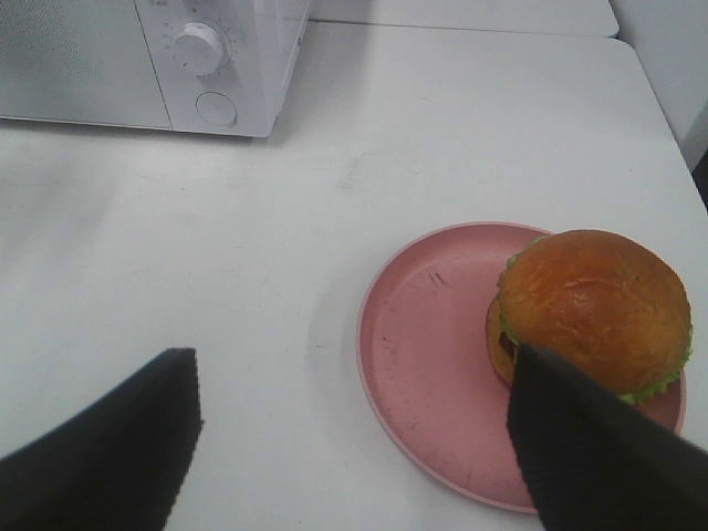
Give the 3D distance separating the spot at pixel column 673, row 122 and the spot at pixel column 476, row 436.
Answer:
about 42.9 cm
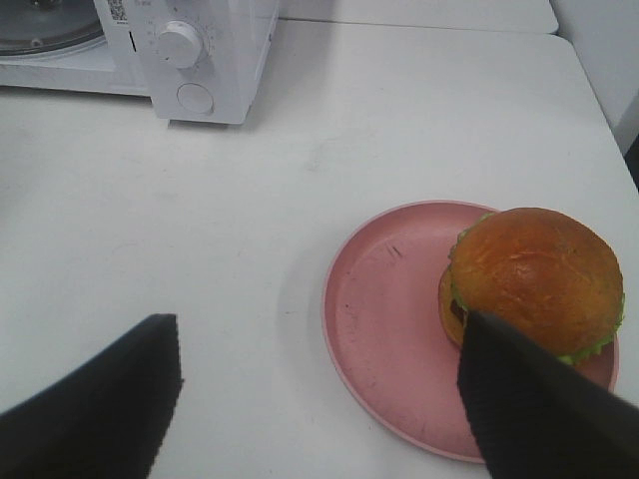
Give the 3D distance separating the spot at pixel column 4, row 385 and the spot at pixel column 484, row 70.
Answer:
about 59.6 cm
